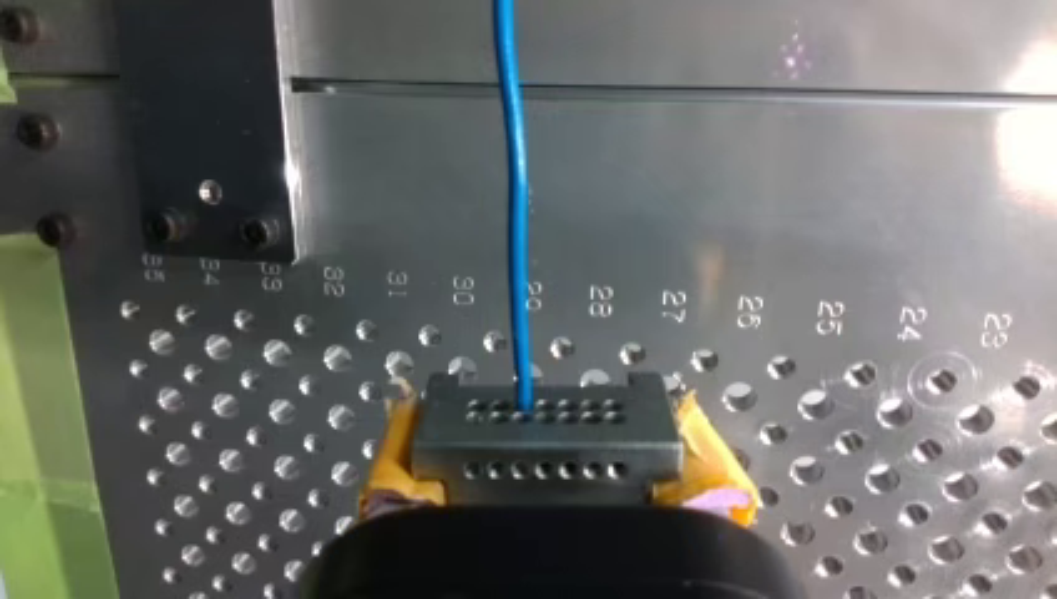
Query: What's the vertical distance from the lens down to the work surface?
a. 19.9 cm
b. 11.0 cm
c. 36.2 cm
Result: a
